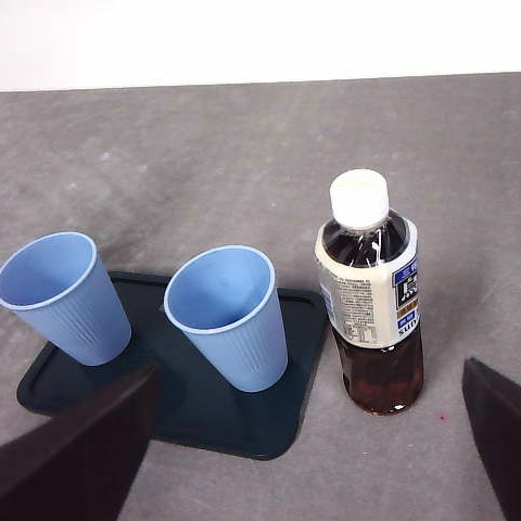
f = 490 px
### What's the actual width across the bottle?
That'd be about 0.056 m.

